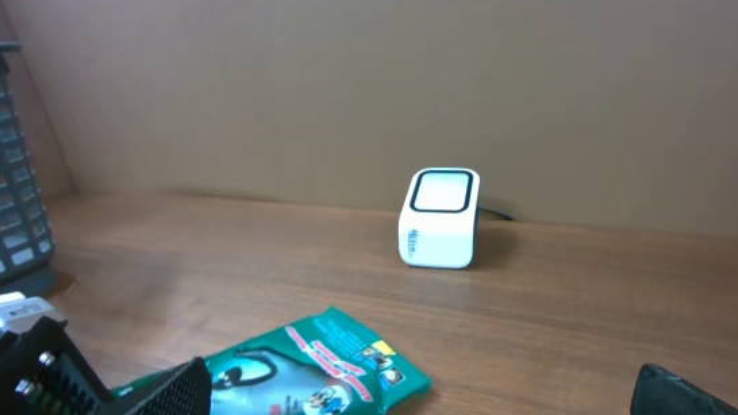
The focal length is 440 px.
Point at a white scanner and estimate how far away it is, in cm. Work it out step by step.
Pixel: (439, 210)
Endpoints: (401, 214), (476, 219)
Size in the image = √((476 − 401)² + (219 − 214)²) = 75 px
Real size ≈ 9.0 cm
Depth = focal length × real size / size in the image = 440 × 9.0 / 75 = 52.8 cm
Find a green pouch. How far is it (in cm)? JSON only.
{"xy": [312, 379], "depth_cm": 33.1}
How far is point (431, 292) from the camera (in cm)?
48.0
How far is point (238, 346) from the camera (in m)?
0.368
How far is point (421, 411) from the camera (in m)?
0.331
